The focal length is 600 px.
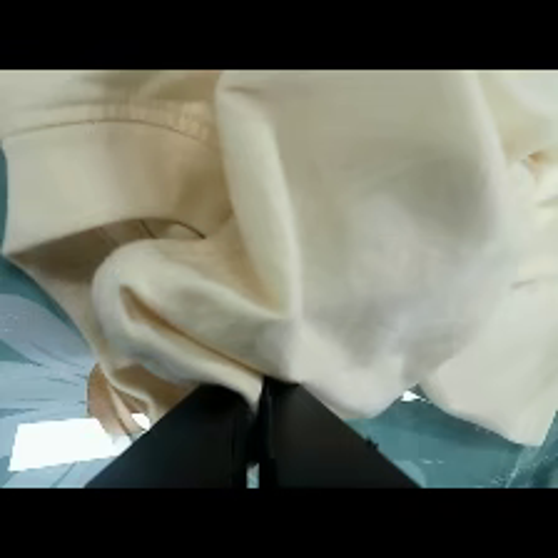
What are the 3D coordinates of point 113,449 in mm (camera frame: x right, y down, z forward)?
(-49, 54, 200)

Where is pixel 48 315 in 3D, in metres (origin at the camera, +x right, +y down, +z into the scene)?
(-0.060, 0.007, 0.169)

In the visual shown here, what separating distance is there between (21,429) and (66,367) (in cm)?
2.2

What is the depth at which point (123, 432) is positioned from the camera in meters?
0.200

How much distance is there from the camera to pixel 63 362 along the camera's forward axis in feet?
0.585

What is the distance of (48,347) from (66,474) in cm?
4.7

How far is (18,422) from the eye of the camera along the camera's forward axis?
17.4 centimetres

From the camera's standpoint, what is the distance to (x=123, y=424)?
199 millimetres

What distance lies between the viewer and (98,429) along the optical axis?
194 mm

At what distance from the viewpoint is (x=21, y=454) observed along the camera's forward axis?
177 mm

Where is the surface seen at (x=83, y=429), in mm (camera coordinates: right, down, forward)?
(-56, 45, 190)

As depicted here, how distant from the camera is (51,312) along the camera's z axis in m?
0.169

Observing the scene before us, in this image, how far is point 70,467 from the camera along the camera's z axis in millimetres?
192

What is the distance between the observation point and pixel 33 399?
0.175 meters
